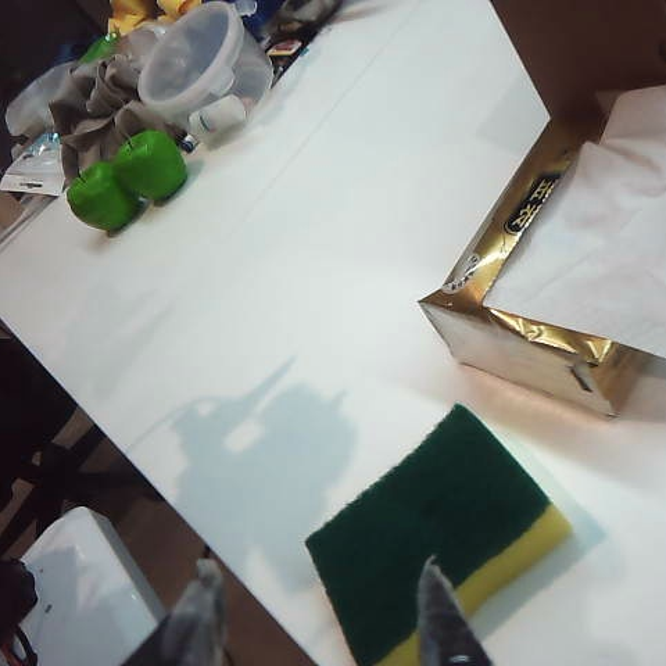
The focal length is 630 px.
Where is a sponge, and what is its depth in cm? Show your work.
Position in the image: (432, 548)
Edges: (337, 618), (519, 464)
Span in the image = √((519 − 337)² + (618 − 464)²) = 238 px
Real span ≈ 10.0 cm
Distance = focal length × real span / span in the image = 630 × 10.0 / 238 = 26.5 cm
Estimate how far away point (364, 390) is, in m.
0.38
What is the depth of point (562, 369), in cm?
27.3
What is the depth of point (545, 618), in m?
0.25
